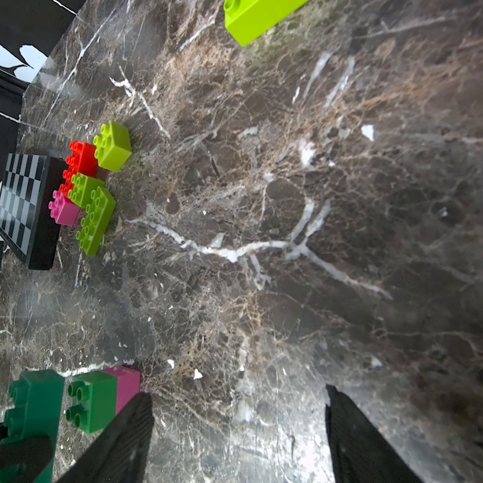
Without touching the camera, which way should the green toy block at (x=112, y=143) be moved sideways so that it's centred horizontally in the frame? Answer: right
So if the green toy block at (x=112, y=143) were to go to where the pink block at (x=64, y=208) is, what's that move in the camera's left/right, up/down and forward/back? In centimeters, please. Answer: 9.1 centimetres to the left, 4.9 centimetres down, 7.0 centimetres forward
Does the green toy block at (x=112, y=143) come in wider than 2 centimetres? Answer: yes
